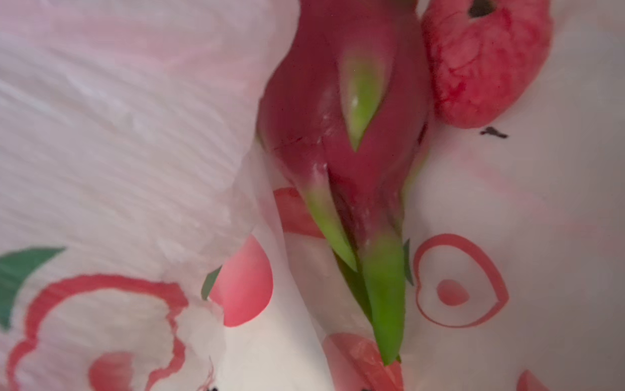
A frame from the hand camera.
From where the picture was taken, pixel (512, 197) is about 195 mm away.
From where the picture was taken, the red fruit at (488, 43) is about 149 mm away.
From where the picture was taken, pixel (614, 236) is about 186 mm away.
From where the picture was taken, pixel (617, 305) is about 179 mm away.
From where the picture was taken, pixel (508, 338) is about 180 mm away.
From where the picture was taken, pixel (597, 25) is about 214 mm away.
